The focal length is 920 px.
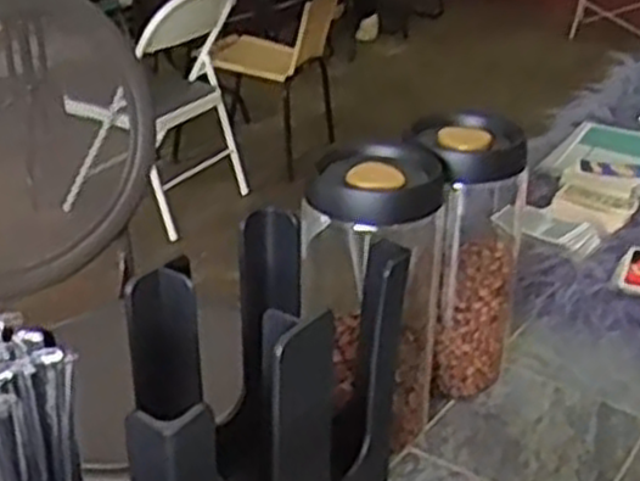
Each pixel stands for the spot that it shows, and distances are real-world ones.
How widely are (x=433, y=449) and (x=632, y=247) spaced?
395 mm

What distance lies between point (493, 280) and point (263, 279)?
0.679 feet

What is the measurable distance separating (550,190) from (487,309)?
393mm

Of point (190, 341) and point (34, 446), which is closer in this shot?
point (34, 446)

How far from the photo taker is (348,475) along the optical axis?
0.64 m

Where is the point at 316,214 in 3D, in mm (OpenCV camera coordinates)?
(-2, -18, 657)

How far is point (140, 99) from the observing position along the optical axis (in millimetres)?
1319

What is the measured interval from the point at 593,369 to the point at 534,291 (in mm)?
113

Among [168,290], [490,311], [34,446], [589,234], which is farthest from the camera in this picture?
[589,234]

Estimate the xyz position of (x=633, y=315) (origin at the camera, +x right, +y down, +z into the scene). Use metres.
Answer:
(0.308, 0.074, 0.890)

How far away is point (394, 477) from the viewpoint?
0.71m

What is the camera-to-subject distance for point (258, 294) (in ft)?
2.23

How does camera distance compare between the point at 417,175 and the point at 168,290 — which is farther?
the point at 417,175

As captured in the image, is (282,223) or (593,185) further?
(593,185)

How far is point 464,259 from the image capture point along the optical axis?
31.40 inches

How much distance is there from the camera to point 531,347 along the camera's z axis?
86.3 centimetres

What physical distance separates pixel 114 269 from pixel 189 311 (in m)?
0.85

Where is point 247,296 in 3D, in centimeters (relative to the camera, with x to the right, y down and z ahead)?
(-5.4, 4.2, 68.3)

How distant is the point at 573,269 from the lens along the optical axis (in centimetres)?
93.6

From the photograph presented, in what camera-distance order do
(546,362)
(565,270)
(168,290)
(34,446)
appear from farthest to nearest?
1. (565,270)
2. (546,362)
3. (168,290)
4. (34,446)

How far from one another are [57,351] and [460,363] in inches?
15.93

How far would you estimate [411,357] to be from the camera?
0.73 metres

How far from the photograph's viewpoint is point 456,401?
0.78 m
